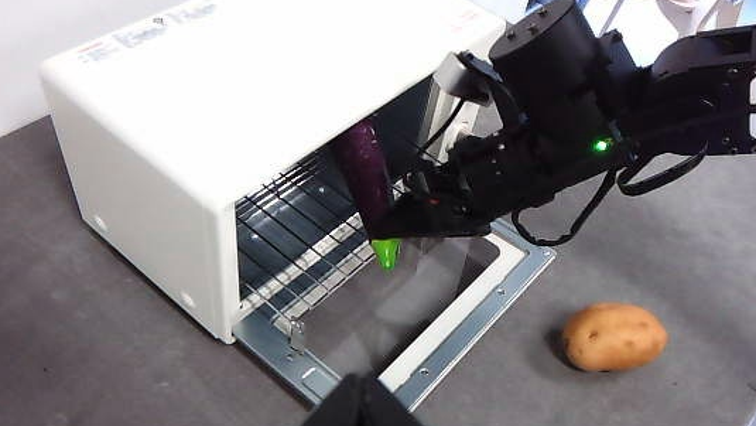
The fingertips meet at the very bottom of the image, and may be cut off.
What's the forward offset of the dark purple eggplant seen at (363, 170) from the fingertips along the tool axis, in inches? 17.2 inches
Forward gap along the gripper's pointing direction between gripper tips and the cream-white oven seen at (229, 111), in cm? 37.9 centimeters
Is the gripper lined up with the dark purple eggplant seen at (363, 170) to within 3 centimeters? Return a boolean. false
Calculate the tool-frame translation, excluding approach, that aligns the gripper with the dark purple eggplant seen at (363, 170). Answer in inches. right: 0.1 inches; down: 1.8 inches
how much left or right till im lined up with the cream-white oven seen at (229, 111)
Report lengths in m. left: 0.097 meters
